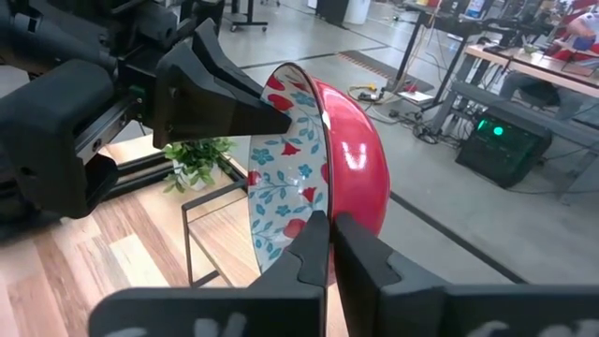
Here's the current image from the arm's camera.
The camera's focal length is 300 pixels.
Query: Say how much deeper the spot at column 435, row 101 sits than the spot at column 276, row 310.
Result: About 11 feet.
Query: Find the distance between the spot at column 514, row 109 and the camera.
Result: About 8 feet.
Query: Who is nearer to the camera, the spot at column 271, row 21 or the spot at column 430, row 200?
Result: The spot at column 430, row 200.
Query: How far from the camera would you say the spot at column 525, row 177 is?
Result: About 9 feet.
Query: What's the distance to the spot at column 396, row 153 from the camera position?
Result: About 9 feet.
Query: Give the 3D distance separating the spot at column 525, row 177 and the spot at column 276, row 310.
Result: About 11 feet.
